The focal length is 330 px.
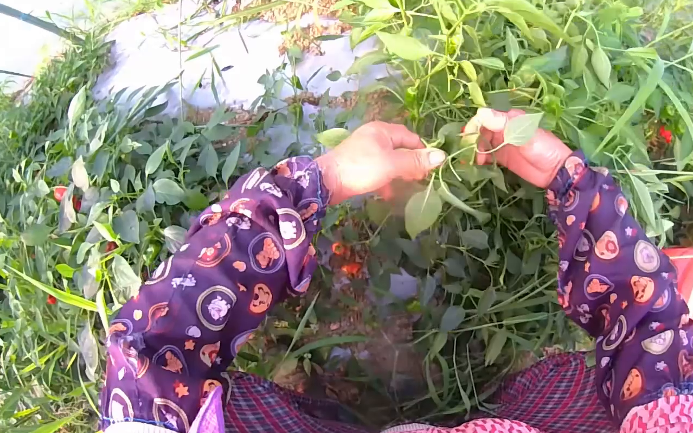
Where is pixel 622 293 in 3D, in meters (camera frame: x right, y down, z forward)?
(0.274, 0.076, 0.243)

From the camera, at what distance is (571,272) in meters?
0.312

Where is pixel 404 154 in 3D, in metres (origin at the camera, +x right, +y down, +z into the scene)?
(0.057, -0.062, 0.323)

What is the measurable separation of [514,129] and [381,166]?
0.465 ft

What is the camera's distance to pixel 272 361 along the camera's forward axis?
58.3cm

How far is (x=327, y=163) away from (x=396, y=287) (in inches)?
15.63

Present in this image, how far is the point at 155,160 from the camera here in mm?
352

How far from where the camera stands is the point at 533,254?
1.463 ft

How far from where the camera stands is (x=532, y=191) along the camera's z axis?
419mm

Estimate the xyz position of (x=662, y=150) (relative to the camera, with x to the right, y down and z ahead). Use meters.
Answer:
(0.932, -0.221, 0.645)

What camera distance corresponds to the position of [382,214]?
0.489 metres

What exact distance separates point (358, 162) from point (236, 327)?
18.8cm

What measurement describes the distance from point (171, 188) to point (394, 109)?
496 mm

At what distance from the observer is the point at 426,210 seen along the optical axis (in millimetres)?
352

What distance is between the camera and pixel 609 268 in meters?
0.254

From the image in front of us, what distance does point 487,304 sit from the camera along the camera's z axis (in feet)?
1.258

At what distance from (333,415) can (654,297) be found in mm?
546

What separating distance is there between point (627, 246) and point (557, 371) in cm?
17.3
